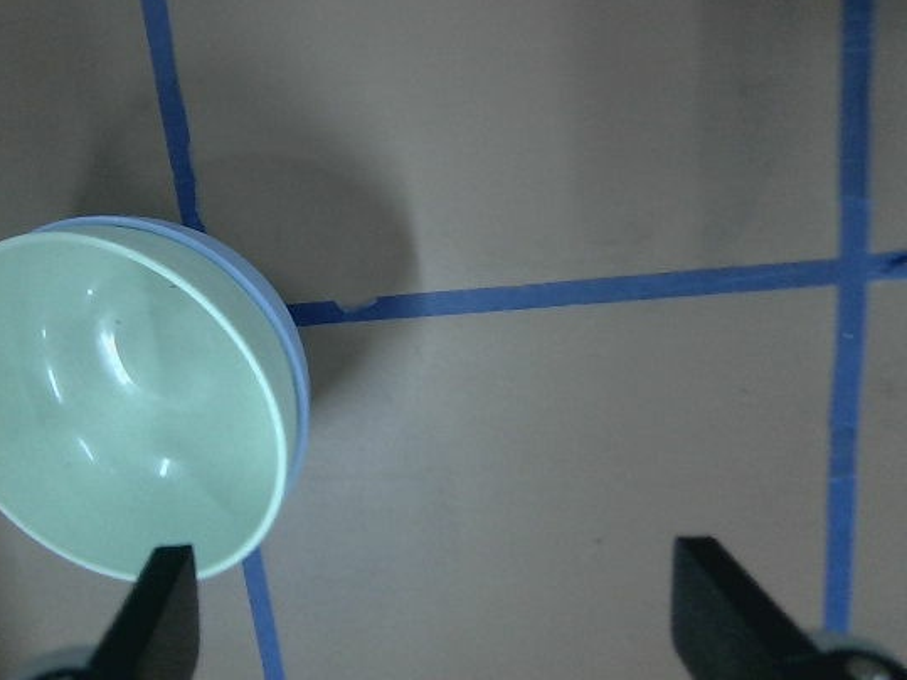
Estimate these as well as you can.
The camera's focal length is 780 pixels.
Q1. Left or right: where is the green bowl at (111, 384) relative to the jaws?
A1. It's left for the green bowl at (111, 384).

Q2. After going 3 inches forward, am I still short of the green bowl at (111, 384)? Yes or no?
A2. Yes.

